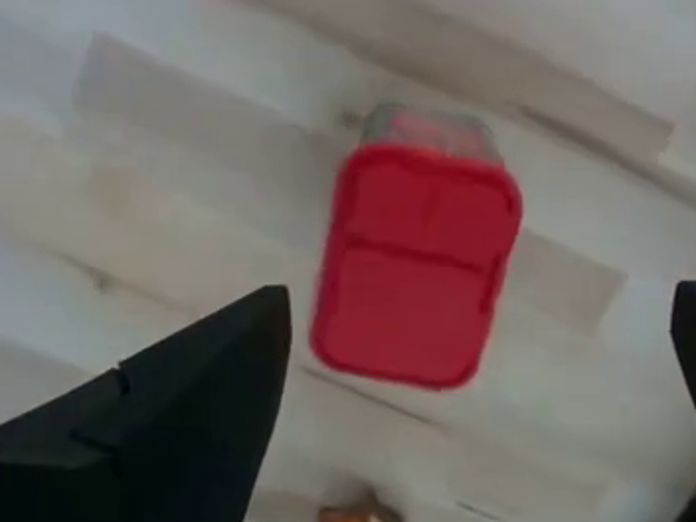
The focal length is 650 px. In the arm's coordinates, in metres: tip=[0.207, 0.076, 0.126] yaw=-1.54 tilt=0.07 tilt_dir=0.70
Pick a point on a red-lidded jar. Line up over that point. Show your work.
Red-lidded jar: at (416, 263)
Going straight down, the gripper lands at: (488, 215)
Gap right in the picture ≈ -0.018 m
Gap up in the picture ≈ -0.013 m
Picture right, in the arm's axes = (cos(yaw), sin(yaw)) = (cos(-1.54), sin(-1.54)) = (0.031, -1.000)
Picture up, in the arm's axes = (-sin(yaw), cos(yaw)) = (1.000, 0.031)
Move = gap right × picture right + gap up × picture up = -0.018 × (0.031, -1.000) + (-0.013) × (1.000, 0.031) = (-0.014, 0.018) m
Target = tip + move = (0.207, 0.076) + (-0.014, 0.018) = (0.193, 0.094) m
Length of the move = √((-0.014)² + 0.018²) = 0.023 m
Lined up before the move (within 0.02 m)? 0.023 ≥ 0.02, so no
